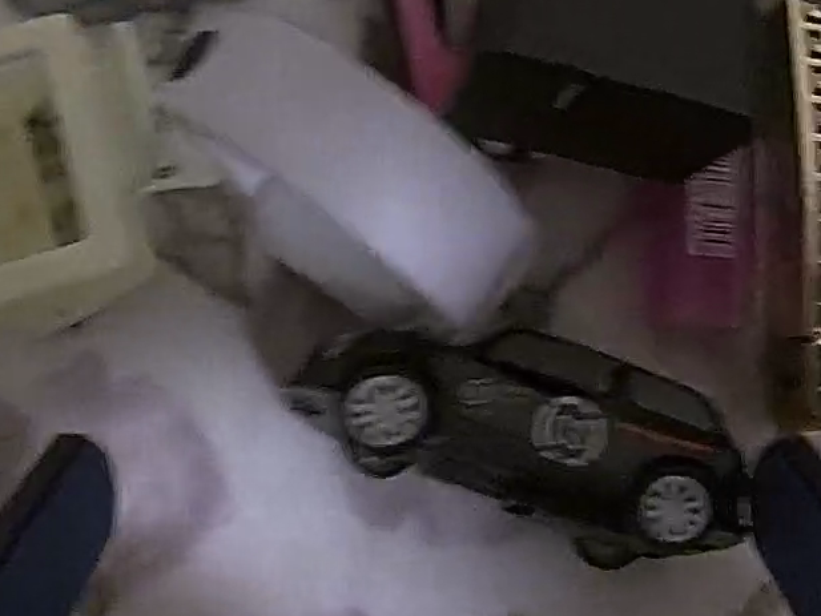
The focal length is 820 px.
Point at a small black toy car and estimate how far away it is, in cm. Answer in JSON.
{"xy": [519, 431], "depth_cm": 11.0}
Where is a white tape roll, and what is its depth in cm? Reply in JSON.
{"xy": [357, 189], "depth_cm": 10.3}
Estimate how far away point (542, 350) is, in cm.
11.8
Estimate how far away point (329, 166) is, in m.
0.103
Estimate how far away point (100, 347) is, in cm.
14.3
